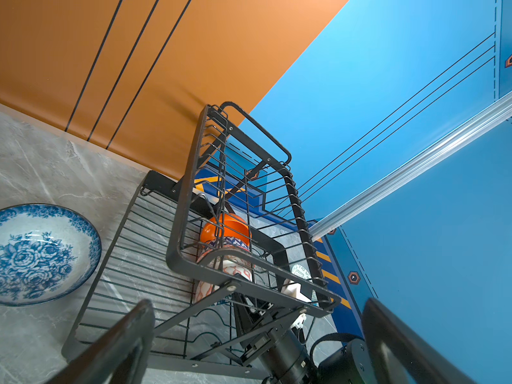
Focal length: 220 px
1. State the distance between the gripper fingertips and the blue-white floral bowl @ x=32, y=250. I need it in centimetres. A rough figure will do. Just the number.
35
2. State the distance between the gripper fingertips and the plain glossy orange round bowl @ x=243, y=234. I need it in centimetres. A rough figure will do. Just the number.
37
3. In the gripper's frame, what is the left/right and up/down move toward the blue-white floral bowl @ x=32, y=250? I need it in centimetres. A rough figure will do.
29 left; 10 down
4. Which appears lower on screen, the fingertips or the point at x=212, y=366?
the point at x=212, y=366
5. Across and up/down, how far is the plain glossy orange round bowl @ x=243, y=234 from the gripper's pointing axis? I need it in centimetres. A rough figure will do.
3 left; 20 down
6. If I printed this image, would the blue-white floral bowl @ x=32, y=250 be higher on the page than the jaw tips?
yes
